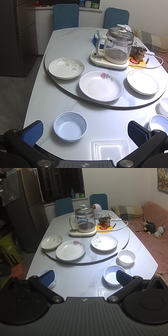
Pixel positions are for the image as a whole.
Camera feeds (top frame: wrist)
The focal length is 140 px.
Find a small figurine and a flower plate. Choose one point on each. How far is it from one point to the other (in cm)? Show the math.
Small figurine: pixel (139, 54), depth ≈ 87.7 cm
Flower plate: pixel (101, 85), depth ≈ 67.2 cm
Difference across the image ≈ 36.1 cm
Depth difference = 87.7 − 67.2 = 20.5 cm
Distance = √(difference across the image² + depth difference²) = √(36.1² + 20.5²) = 41.5 cm
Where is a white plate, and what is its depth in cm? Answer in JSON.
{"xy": [142, 82], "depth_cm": 75.6}
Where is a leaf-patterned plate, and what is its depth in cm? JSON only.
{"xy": [66, 68], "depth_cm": 78.2}
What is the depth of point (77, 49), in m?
0.965
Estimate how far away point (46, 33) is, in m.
2.015
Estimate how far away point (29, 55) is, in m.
1.883
